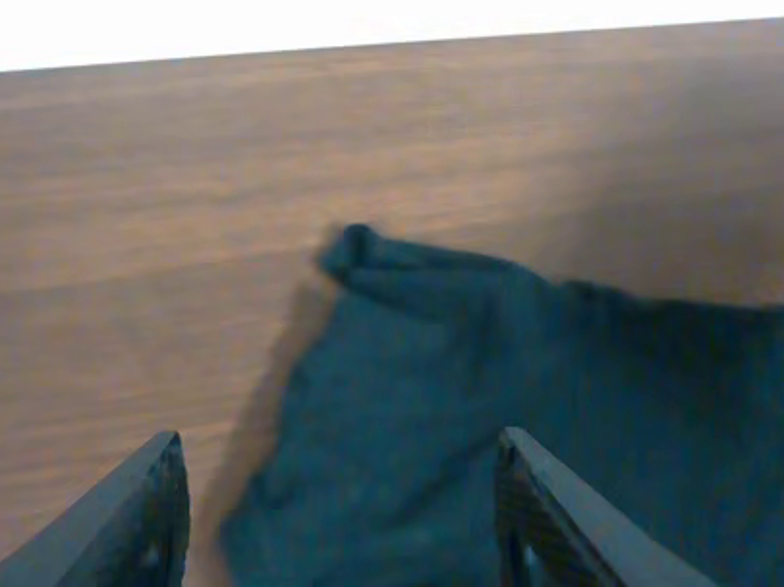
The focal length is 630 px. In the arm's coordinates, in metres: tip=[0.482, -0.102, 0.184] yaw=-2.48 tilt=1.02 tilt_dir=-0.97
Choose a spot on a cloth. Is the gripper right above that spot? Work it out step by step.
Cloth: pixel (757, 423)
Spot straight below the gripper: (294, 569)
Error right in the image ≈ 0.231 m
Error up in the image ≈ 0.069 m
Image right, in the arm's axes = (cos(yaw), sin(yaw)) = (cos(-2.48), sin(-2.48)) = (-0.789, -0.614)
Image up, in the arm's axes = (-sin(yaw), cos(yaw)) = (0.614, -0.789)
Move = error right × image right + error up × image up = 0.231 × (-0.789, -0.614) + 0.069 × (0.614, -0.789) = (-0.140, -0.196) m
Target = tip + move = (0.482, -0.102) + (-0.140, -0.196) = (0.342, -0.298) m
Length of the move = √((-0.140)² + (-0.196)²) = 0.241 m
Lined up (within 0.02 m)? 0.241 ≥ 0.02, so no
